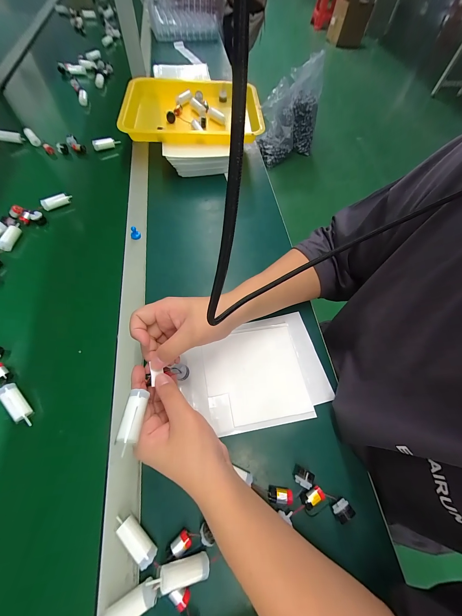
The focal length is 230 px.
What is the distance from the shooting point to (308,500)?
283mm

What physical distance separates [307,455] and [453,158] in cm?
37.8

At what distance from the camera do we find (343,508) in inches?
10.91

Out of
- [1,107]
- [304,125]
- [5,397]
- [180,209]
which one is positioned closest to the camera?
[5,397]

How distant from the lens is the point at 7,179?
2.069 feet

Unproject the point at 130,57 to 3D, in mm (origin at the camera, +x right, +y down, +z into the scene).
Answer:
(-320, -794, 736)

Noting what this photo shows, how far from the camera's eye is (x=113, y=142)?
608 millimetres

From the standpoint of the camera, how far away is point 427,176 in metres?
0.249

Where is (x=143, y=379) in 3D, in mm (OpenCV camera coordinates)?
(-102, 83, 271)

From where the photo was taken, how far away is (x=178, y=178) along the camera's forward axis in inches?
22.37

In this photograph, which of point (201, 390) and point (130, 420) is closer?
point (130, 420)

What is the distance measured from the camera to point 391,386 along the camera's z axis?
260 millimetres

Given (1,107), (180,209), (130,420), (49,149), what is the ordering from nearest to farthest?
(130,420)
(180,209)
(49,149)
(1,107)

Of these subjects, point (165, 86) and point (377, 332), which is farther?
point (165, 86)

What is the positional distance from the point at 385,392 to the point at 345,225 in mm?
239

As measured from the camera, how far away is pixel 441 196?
227 millimetres

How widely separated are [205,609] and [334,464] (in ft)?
0.695

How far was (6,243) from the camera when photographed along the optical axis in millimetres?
438

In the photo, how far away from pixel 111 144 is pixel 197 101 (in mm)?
250

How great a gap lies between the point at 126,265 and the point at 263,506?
0.420 metres

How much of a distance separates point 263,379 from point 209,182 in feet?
1.612

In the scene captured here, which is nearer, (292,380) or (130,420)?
(130,420)

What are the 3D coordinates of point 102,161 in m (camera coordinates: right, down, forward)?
(-0.355, -0.406, 0.643)
